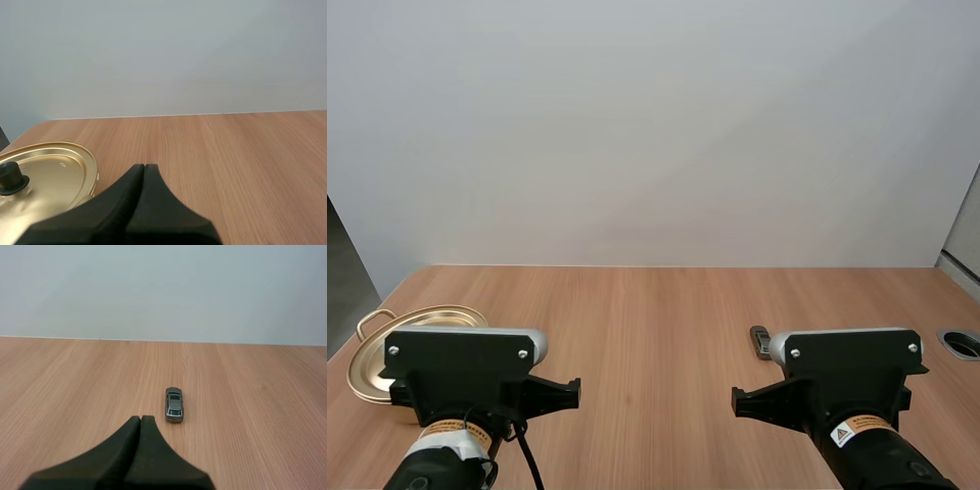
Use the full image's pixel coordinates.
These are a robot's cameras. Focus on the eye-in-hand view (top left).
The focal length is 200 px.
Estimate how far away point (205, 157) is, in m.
0.358
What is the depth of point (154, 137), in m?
0.426
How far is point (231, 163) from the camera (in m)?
0.339
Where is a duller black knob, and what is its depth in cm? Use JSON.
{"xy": [10, 177], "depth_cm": 19.9}
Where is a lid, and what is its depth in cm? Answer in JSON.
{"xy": [56, 171], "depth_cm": 24.3}
